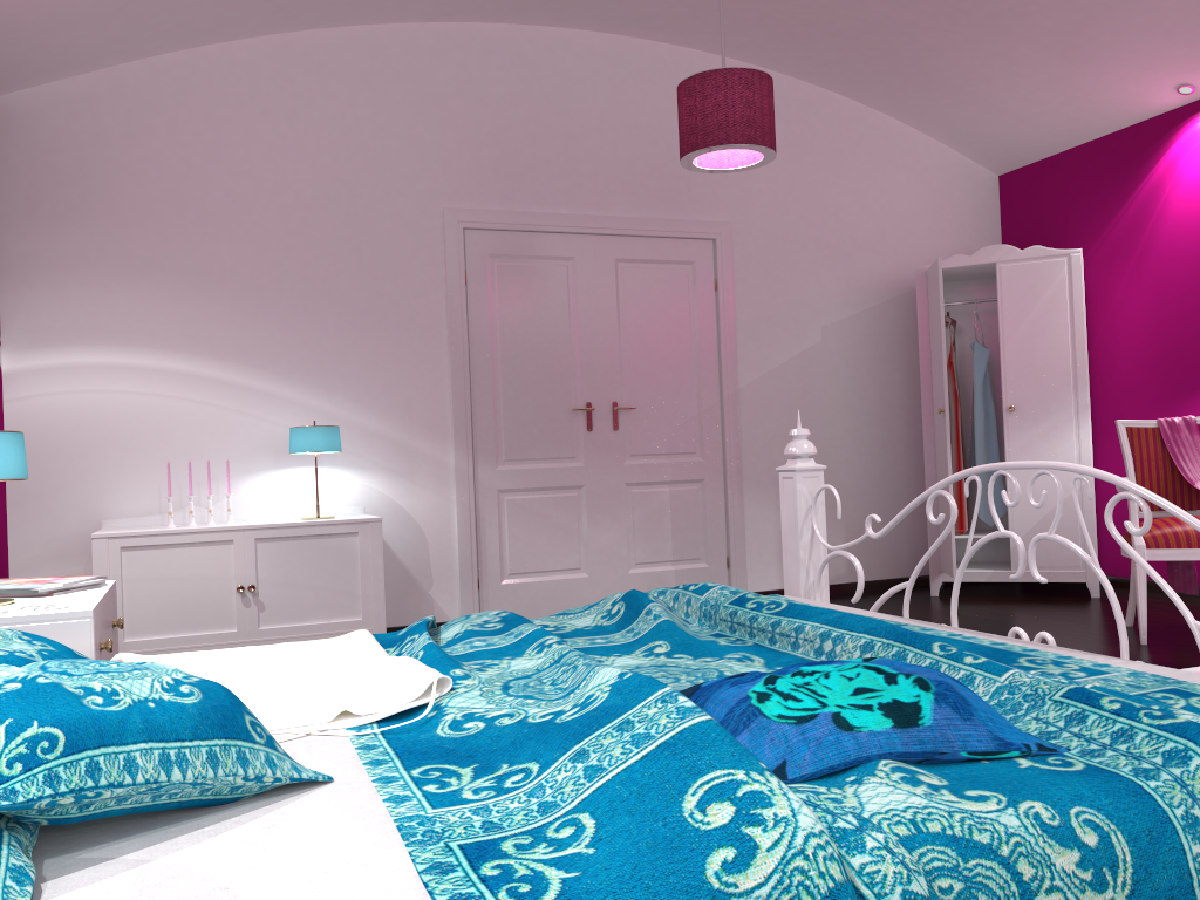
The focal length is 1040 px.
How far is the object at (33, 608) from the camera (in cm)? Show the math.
Edge pixels: (16, 606), (55, 607)
Actual span: about 9.1 cm
Span in pixels = sqrt((55 - 16)^2 + (607 - 606)^2) = 39 px
Distance from the camera = focal length * actual span / span in pixels = 1040 * 9.1 / 39 = 242.7 cm
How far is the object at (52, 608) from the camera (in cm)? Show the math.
Edge pixels: (33, 609), (70, 608)
Actual span: about 8.3 cm
Span in pixels = sqrt((70 - 33)^2 + (609 - 608)^2) = 37 px
Distance from the camera = focal length * actual span / span in pixels = 1040 * 8.3 / 37 = 233.3 cm
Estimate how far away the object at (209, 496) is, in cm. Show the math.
Edge pixels: (208, 460), (208, 525)
Actual span: about 28.2 cm
Span in pixels = 525 - 460 = 65 px
Distance from the camera = focal length * actual span / span in pixels = 1040 * 28.2 / 65 = 451.2 cm
